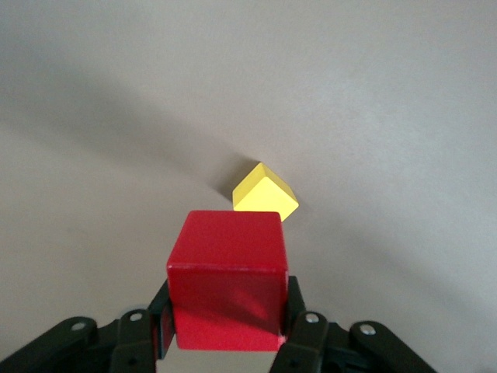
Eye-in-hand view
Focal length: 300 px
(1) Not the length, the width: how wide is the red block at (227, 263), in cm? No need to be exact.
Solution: 5cm.
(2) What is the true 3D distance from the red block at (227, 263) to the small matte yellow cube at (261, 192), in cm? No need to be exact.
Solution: 18cm.
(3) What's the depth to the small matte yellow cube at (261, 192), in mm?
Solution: 295mm.
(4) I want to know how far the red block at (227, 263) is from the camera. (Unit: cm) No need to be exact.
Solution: 12cm.
